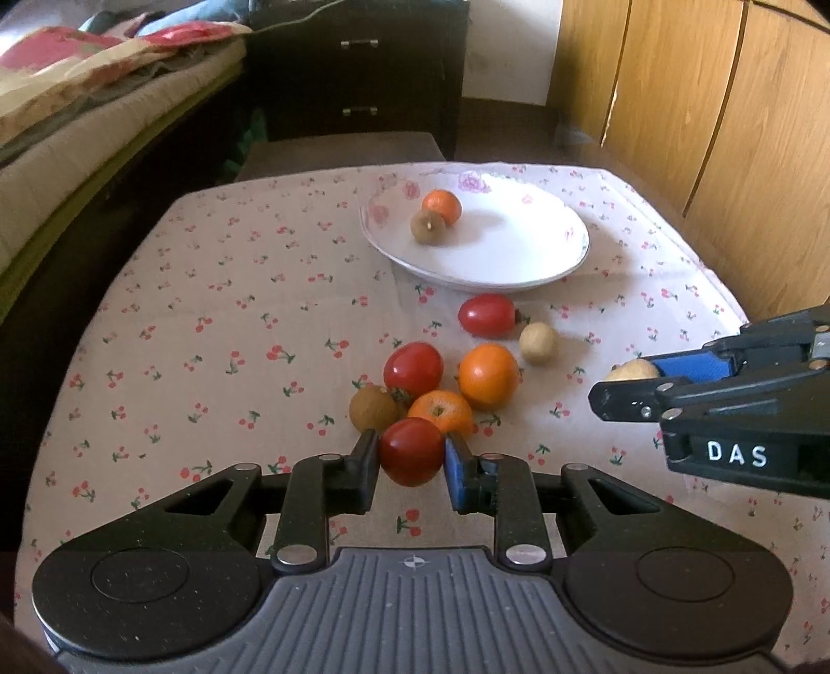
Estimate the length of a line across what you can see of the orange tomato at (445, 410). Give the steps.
Actual size ≈ 3.2 cm
Endpoints: (417, 398), (475, 424)
Apparent size = √((475 - 417)² + (424 - 398)²) = 64 px
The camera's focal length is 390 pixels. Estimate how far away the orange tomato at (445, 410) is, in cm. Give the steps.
Distance from the camera = focal length × actual size / apparent size = 390 × 3.2 / 64 = 19.5 cm
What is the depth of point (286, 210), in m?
0.362
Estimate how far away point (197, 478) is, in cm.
17.6
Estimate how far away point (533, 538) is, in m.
0.065
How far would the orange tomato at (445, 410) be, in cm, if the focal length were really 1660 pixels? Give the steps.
Distance from the camera = focal length × actual size / apparent size = 1660 × 3.2 / 64 = 83.0 cm
